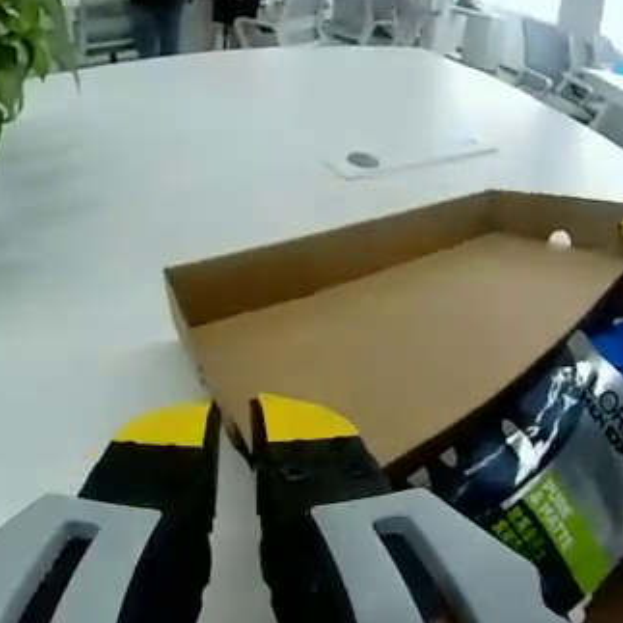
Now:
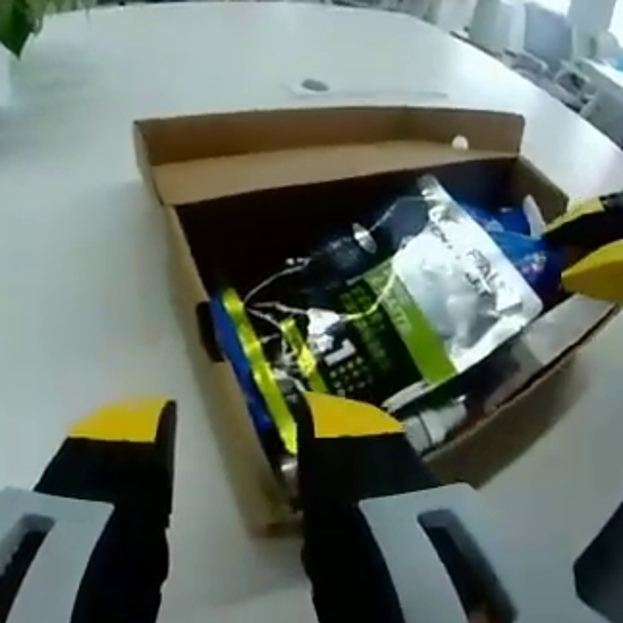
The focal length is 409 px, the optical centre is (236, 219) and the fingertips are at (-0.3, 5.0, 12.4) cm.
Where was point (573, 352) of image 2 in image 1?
out of view
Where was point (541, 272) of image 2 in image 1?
out of view
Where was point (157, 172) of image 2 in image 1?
[198, 336]
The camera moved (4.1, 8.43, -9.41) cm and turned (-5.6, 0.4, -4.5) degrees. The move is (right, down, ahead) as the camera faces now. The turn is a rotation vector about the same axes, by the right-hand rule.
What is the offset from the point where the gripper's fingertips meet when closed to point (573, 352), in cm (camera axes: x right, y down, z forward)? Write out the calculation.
Same point in image 1: out of view, so can't triangulate
Depth by eye ≈ 17.0 cm
Right of the camera ≈ 19.9 cm
Down from the camera ≈ 7.9 cm
Offset = (right, down, depth) − fingertips = (19.9, 7.9, 17.0) − (-0.3, 5.0, 12.4) = (20.2, 2.9, 4.6) cm
Between the fingers? no
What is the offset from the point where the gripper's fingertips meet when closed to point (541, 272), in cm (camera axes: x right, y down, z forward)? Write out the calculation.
Same point in image 1: out of view, so can't triangulate
Depth by eye ≈ 20.0 cm
Right of the camera ≈ 18.9 cm
Down from the camera ≈ 3.3 cm
Offset = (right, down, depth) − fingertips = (18.9, 3.3, 20.0) − (-0.3, 5.0, 12.4) = (19.2, -1.7, 7.6) cm
Between the fingers? no
